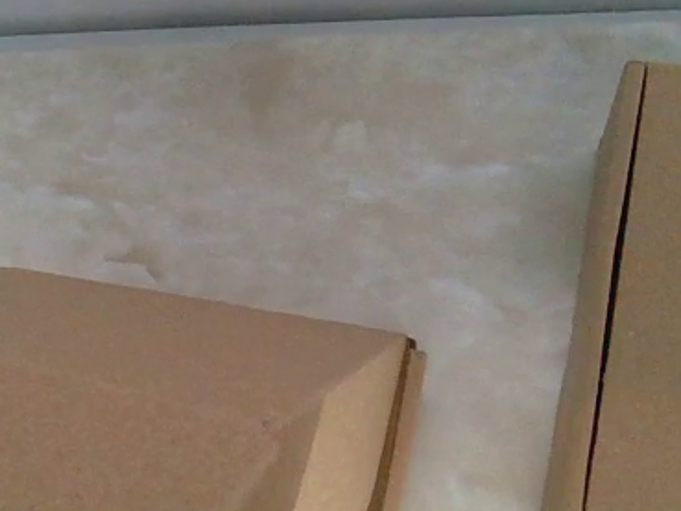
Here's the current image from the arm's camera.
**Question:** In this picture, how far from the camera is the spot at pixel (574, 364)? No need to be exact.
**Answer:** 24 centimetres

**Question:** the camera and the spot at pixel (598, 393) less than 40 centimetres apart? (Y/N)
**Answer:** Y

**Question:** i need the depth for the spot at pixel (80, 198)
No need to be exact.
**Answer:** 31 centimetres

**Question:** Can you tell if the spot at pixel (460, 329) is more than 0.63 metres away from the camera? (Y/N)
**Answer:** N

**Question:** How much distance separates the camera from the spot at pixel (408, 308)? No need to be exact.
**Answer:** 28 centimetres

